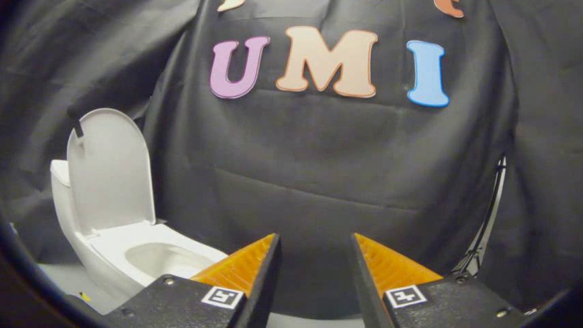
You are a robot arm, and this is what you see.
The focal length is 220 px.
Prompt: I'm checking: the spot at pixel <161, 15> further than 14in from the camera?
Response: Yes

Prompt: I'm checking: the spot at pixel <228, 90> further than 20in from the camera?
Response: Yes

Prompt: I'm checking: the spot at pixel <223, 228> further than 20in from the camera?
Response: Yes

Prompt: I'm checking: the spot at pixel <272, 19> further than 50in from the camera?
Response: No

